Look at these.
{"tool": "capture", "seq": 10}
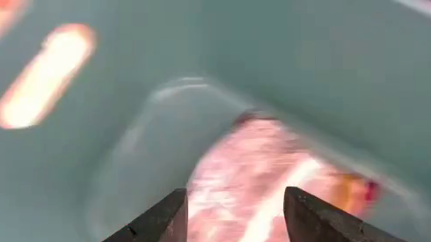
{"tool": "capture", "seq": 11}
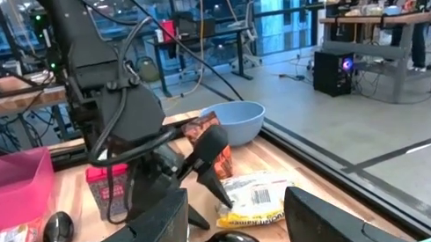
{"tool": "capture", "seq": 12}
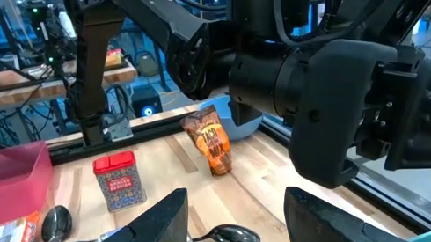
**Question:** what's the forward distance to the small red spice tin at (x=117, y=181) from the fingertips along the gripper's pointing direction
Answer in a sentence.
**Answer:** In the pointing direction, the distance still to close between the jaws and the small red spice tin at (x=117, y=181) is 31.4 centimeters.

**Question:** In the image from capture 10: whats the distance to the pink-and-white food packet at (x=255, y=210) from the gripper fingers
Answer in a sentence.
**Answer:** The distance from the fingertips to the pink-and-white food packet at (x=255, y=210) is 9.9 centimeters.

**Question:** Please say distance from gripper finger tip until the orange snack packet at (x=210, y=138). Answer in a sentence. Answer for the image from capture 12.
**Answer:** From the end effector fingertips to the orange snack packet at (x=210, y=138) it is 40.7 centimeters.

